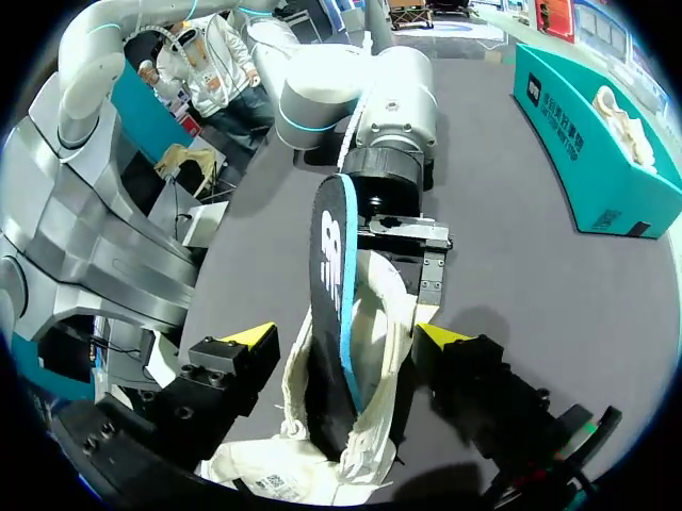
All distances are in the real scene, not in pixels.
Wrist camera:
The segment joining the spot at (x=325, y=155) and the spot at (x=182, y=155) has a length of 1.991 m.
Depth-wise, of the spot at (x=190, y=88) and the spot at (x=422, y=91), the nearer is the spot at (x=422, y=91).
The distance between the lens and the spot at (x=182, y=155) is 1.567 m.
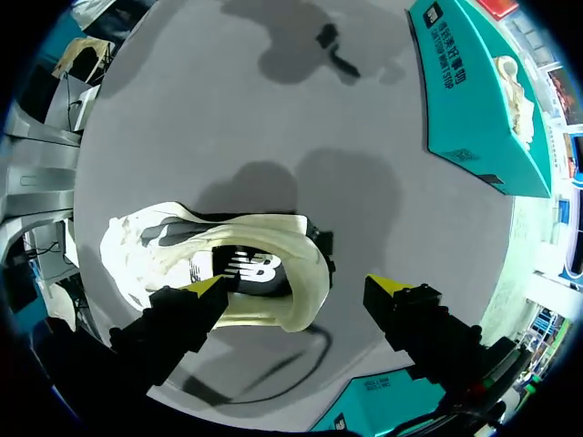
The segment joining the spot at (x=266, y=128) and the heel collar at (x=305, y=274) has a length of 0.163 m.
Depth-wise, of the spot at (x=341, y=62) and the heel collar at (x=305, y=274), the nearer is the heel collar at (x=305, y=274).
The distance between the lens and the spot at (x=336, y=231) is 0.217 m.
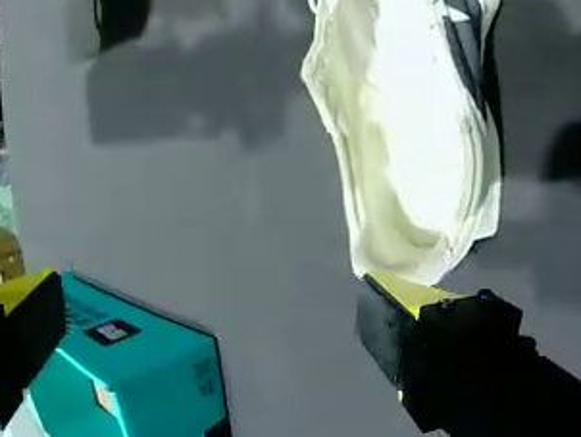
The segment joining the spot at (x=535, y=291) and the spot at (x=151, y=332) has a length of 0.400 m.
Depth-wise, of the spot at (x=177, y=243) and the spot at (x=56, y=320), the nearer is the spot at (x=56, y=320).
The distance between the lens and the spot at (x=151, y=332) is 0.455 m.
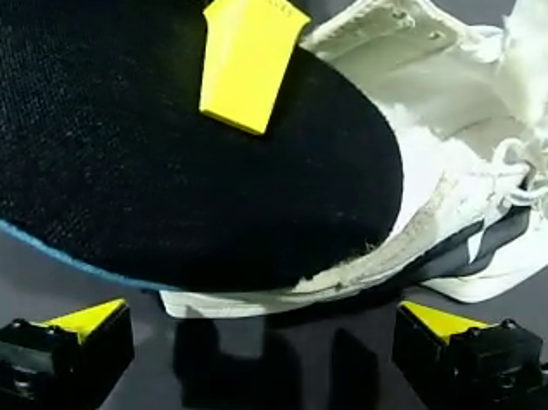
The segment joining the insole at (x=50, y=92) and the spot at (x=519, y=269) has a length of 0.192 m.
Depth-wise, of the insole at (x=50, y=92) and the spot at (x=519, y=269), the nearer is the insole at (x=50, y=92).
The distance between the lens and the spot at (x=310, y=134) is 0.113 m.
